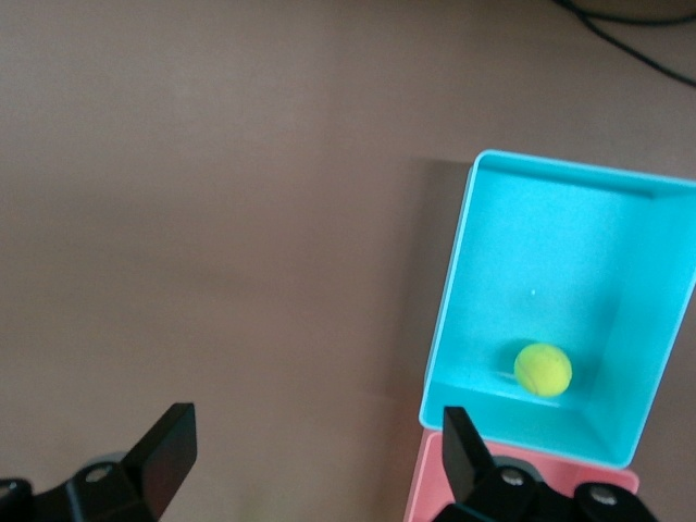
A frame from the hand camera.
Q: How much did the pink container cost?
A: I can't tell from the photo how much the pink container cost.
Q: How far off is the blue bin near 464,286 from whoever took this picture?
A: 551 mm.
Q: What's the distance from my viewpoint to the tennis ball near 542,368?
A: 506 mm.
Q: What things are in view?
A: A blue bin with a yellow-green ball in it, a pink bin, a black cable and black gripper fingers are in view.
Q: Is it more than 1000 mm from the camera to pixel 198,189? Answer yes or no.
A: No.
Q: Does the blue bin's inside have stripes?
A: No, the inside of the blue bin is a plain blue without stripes.
